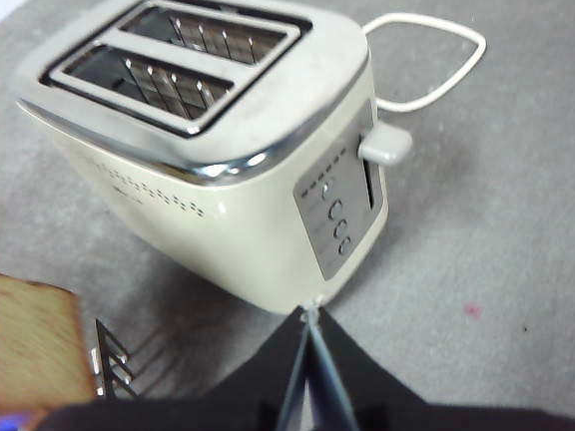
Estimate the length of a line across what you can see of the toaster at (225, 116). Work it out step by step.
Physical size ≈ 28.8 cm
Endpoints: (74, 22), (386, 217)
Apparent size = sqrt((386 - 74)^2 + (217 - 22)^2) = 368 px
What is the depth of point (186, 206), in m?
0.261
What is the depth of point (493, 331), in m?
0.333
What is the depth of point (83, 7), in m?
0.827
